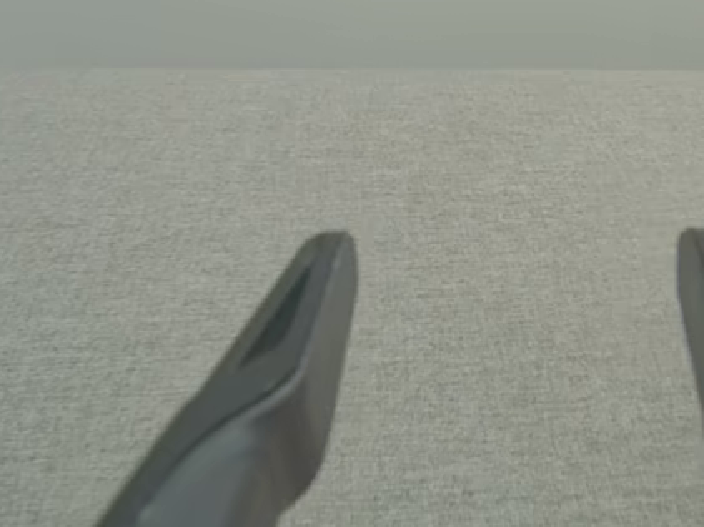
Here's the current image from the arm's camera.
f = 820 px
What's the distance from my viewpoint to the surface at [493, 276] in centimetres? 27.8 cm.
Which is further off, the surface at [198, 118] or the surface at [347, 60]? The surface at [347, 60].
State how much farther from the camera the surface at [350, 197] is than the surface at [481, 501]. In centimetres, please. 10.5 cm.
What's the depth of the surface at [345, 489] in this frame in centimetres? 22.0 cm.
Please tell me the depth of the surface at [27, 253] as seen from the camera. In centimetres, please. 30.1 cm.
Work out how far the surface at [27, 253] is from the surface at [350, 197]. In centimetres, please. 11.4 cm.
